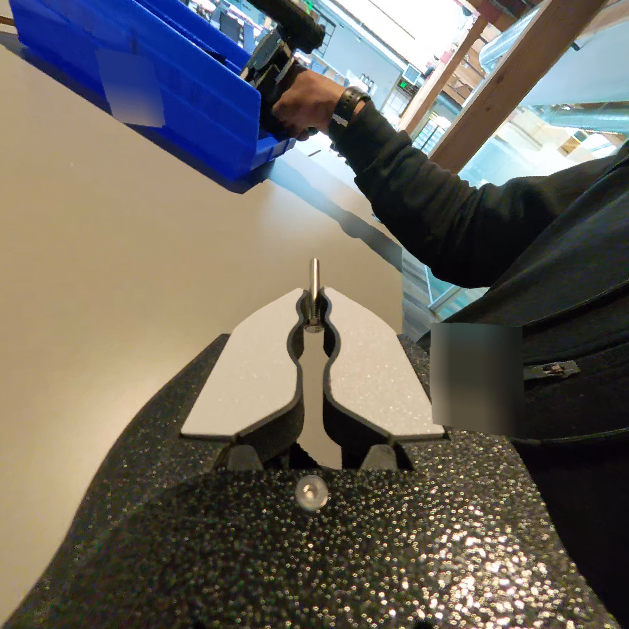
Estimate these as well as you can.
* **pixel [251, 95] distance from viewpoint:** 275 mm
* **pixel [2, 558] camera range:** 91 mm
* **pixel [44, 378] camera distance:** 127 mm
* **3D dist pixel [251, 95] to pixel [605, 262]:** 369 mm
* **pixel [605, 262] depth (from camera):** 228 mm
